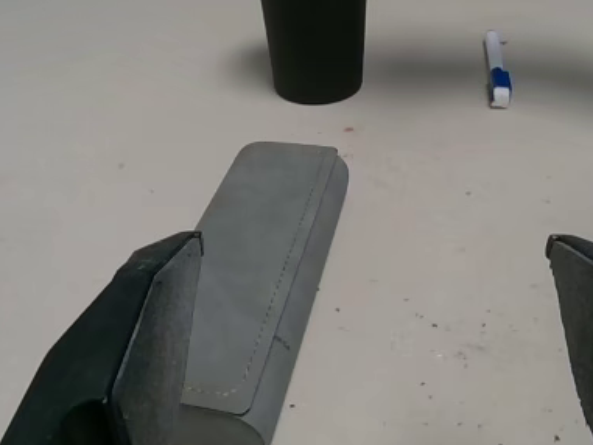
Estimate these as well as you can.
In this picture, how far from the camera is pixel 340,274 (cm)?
26.6cm

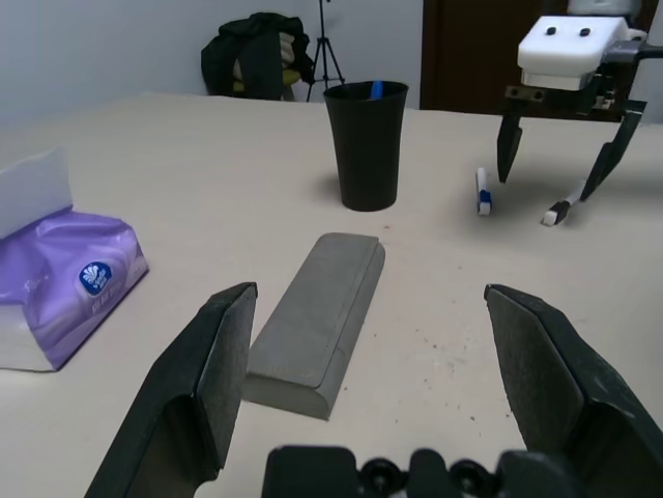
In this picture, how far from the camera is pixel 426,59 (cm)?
201.1cm

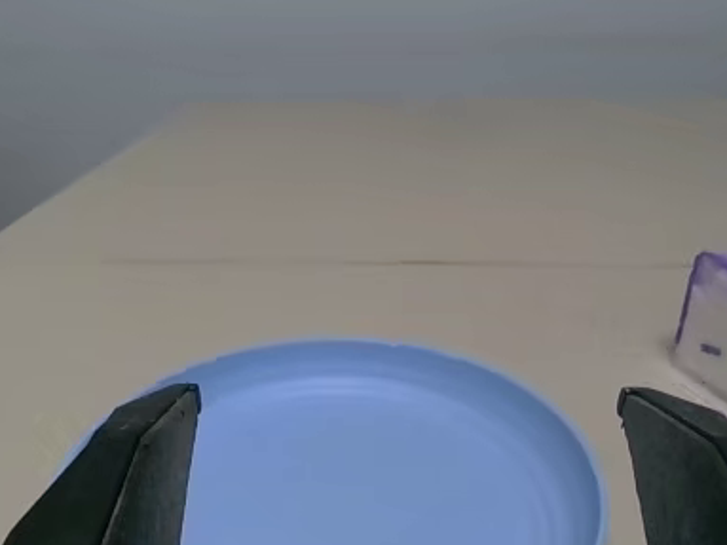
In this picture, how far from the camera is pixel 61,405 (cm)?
34.3cm

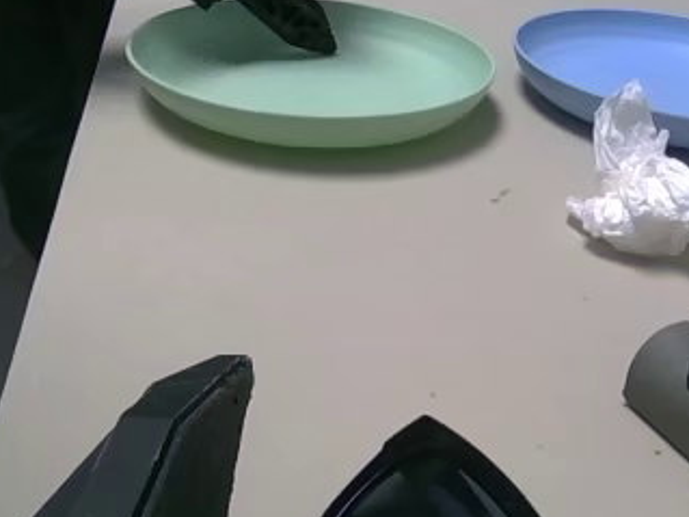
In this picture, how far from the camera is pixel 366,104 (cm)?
44.5cm

